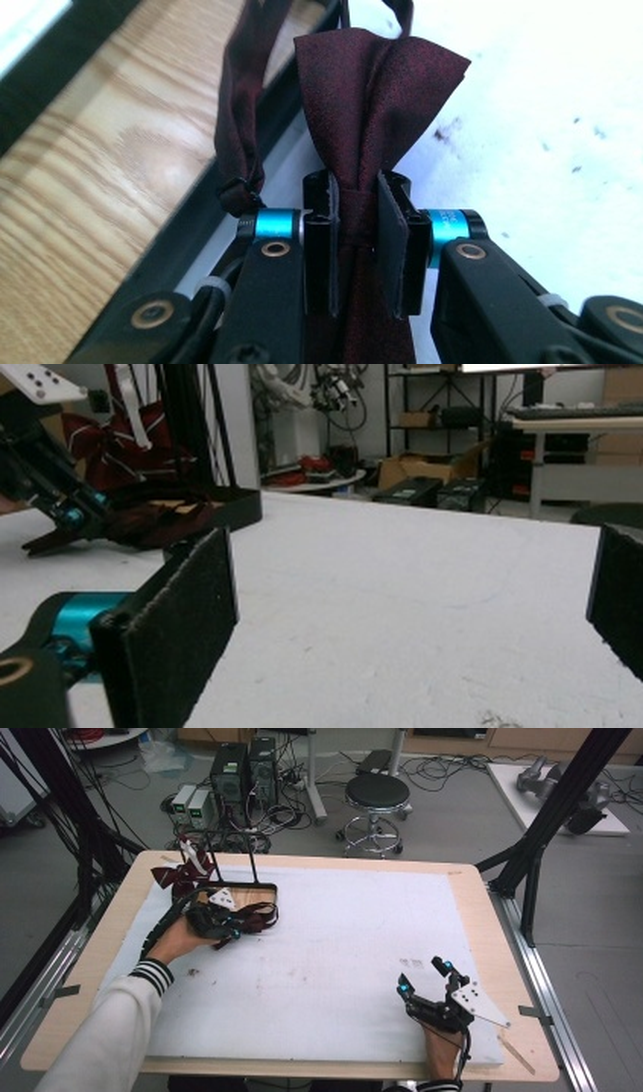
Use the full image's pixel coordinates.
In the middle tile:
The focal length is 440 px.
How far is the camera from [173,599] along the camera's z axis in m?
0.075

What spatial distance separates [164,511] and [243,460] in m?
2.050

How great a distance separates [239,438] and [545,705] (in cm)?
233.3

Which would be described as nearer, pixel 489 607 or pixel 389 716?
pixel 389 716

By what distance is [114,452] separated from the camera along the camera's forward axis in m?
0.550

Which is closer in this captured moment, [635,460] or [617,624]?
[617,624]

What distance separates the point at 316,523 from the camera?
461 millimetres

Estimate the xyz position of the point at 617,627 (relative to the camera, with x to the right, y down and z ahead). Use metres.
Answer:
(0.064, 0.018, 0.090)

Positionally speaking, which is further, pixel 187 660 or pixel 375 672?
pixel 375 672

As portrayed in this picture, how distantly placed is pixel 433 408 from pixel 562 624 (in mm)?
3271

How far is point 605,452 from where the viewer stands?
2.106 meters

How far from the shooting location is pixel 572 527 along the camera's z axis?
15.23 inches

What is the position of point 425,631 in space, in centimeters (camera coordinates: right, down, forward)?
(6.0, 4.9, 24.9)

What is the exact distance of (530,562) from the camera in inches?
12.82

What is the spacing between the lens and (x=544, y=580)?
295mm

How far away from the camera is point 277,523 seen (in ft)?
1.545
